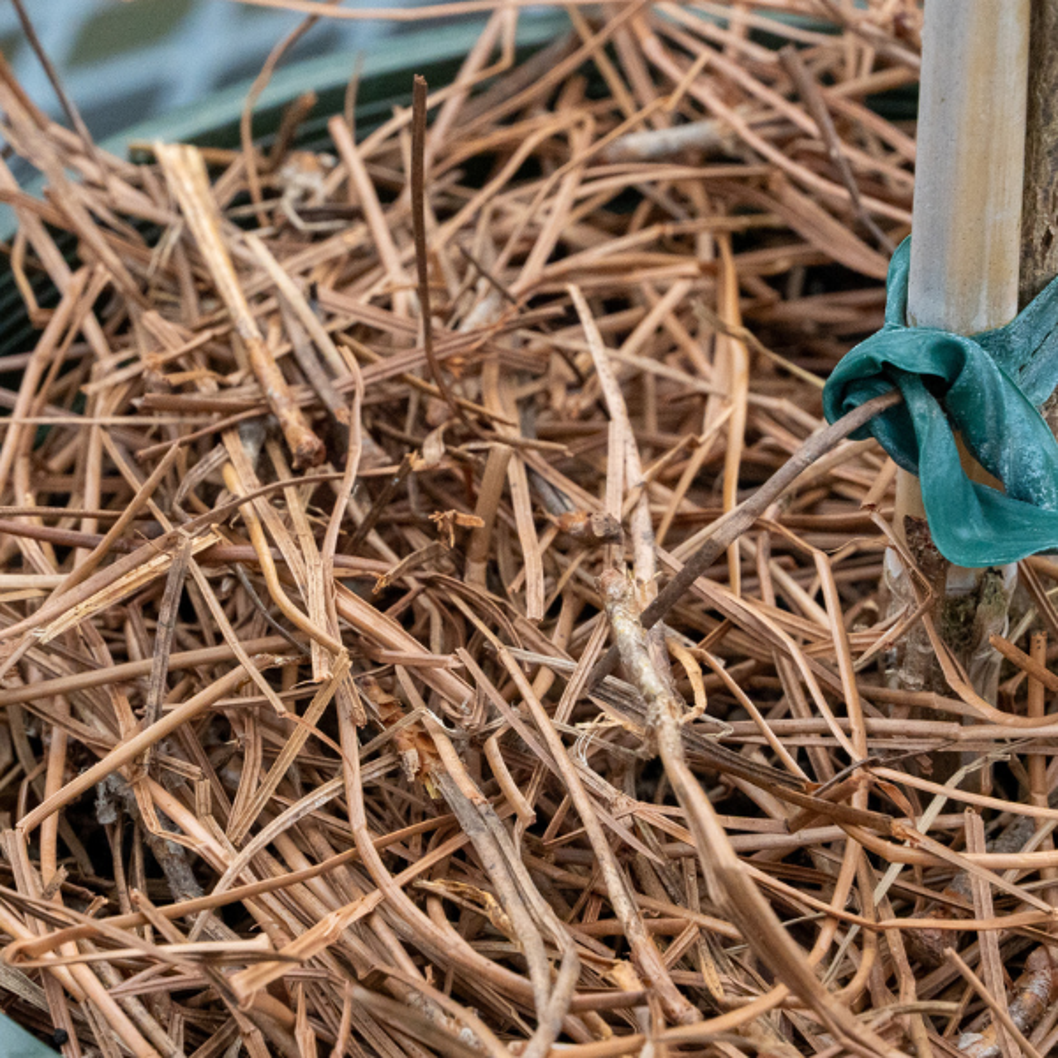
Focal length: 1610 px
how far between the dark brown stick @ [748, 517] and the spot at [1018, 469]
A) 5.3 centimeters B) 21.8 centimeters C) 44.4 centimeters D) 10.7 centimeters
Answer: A)
Compare the depth of the spot at [933, 106] and the spot at [111, 806]; which is closer to the camera?
A) the spot at [111, 806] B) the spot at [933, 106]
Answer: B)
How much distance separates the camera from the dark brown stick @ [748, 517]?
A) 13.3 centimeters B) 26.8 centimeters
Answer: B)
From where this photo was taken, how far away is the spot at [1018, 469]?
A) 28.3 centimeters B) 49.6 centimeters C) 16.2 centimeters
Answer: A)
For this image, determine the depth of the spot at [960, 133].
A) 27.5 centimeters B) 13.0 centimeters
Answer: A)
How far apart are the spot at [960, 133] and the spot at [933, 106] in real space, point to point?
Answer: 0.7 centimeters
